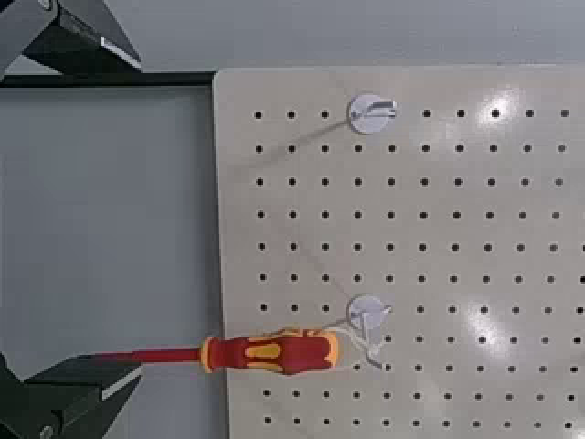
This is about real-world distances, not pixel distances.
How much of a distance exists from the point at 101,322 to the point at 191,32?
30.4cm

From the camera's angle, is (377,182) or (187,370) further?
(187,370)

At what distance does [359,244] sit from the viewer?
35.2 cm

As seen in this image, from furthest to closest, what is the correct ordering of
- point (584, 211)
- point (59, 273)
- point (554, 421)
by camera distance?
point (59, 273) > point (554, 421) > point (584, 211)

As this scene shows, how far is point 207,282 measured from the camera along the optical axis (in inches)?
16.01

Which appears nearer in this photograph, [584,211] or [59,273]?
[584,211]

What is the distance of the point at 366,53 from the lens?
0.36 meters

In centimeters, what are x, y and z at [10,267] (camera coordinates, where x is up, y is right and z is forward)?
(-5.0, -28.8, 43.4)

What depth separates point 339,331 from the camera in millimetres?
365

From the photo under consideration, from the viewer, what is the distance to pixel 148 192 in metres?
0.40

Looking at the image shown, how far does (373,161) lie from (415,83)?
7.4cm

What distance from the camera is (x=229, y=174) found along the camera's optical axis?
0.36 metres

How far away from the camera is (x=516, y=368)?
0.35 m

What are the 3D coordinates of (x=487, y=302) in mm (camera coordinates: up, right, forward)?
(-76, 176, 342)

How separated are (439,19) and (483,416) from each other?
37.2cm

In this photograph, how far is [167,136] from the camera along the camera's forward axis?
0.39 meters

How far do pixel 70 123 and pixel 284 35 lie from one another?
0.728ft

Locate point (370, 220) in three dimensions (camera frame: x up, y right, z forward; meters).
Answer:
(-0.001, 0.069, 0.347)

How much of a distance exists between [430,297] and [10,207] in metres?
0.42

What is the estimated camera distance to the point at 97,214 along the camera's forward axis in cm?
41.3

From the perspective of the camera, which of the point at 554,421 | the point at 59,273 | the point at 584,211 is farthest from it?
the point at 59,273

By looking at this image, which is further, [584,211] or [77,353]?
[77,353]

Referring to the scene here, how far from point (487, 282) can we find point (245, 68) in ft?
0.93
